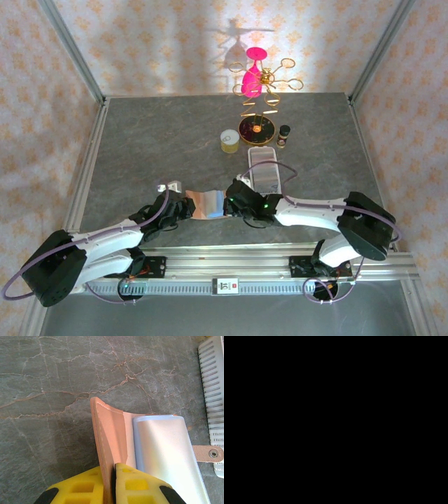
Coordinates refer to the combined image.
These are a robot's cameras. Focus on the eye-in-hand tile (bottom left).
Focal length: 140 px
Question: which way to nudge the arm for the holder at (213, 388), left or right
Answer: Right, as far as I can tell.

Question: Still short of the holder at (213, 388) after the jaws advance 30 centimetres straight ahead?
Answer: No

